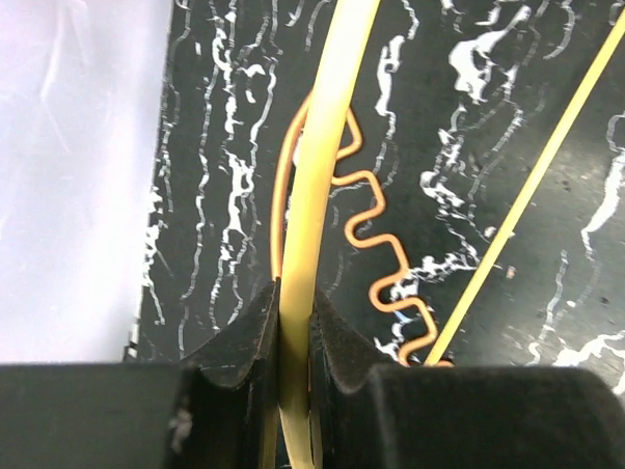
From the camera's point of view, which is nearer: the spot at [541, 226] or the spot at [329, 464]?

The spot at [329, 464]

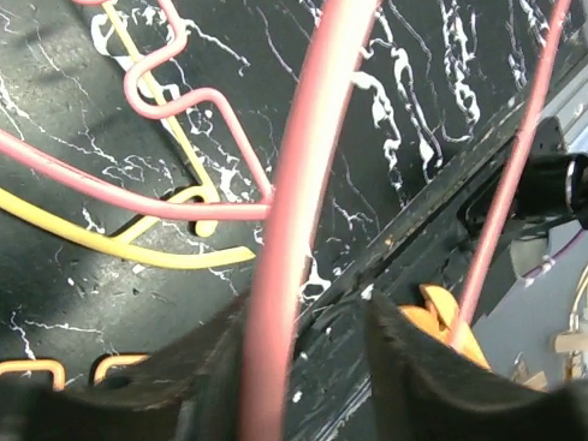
From the camera's point of view, which is nearer: the spot at [90, 264] or the spot at [280, 231]?

The spot at [280, 231]

